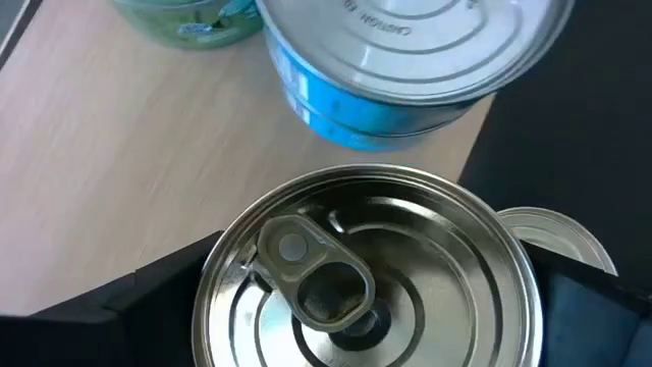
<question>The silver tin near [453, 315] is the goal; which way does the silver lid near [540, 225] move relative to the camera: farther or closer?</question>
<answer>Closer</answer>
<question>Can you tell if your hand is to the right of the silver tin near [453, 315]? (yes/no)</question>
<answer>No</answer>
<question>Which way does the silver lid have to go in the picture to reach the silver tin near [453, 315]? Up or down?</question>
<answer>Down</answer>
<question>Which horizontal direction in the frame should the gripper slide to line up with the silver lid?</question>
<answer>Right</answer>
